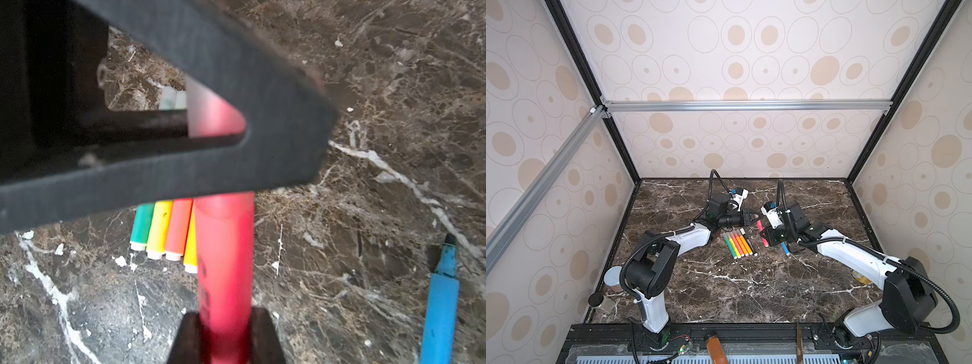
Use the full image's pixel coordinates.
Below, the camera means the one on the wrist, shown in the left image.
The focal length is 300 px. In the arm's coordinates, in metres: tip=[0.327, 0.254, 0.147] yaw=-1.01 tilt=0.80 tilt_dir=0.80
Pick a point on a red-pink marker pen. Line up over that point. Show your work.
Red-pink marker pen: pixel (225, 252)
Spot straight below the gripper: (227, 328)
Gap right in the image ≈ 0.005 m
Gap up in the image ≈ 0.021 m
Image right, in the arm's axes = (cos(yaw), sin(yaw)) = (cos(-1.01), sin(-1.01)) = (0.532, -0.847)
Image up, in the arm's axes = (-sin(yaw), cos(yaw)) = (0.847, 0.532)
Move = gap right × image right + gap up × image up = 0.005 × (0.532, -0.847) + 0.021 × (0.847, 0.532) = (0.020, 0.007) m
Goal = tip + move = (0.327, 0.254) + (0.020, 0.007) = (0.347, 0.261) m
Distance to move = √(0.020² + 0.007²) = 0.021 m
Lined up to begin with (within 0.02 m)? 0.021 ≥ 0.02, so no
